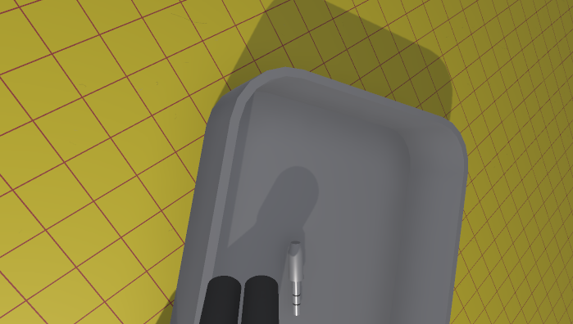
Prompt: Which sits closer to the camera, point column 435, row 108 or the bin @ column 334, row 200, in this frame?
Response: The bin @ column 334, row 200.

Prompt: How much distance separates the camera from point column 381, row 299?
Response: Approximately 31.4 centimeters.

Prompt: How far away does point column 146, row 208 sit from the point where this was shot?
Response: Approximately 21.1 centimeters.

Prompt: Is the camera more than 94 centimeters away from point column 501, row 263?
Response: Nope.

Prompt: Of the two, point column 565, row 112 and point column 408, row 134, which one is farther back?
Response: Point column 565, row 112.

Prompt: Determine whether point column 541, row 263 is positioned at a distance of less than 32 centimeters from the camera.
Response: Nope.

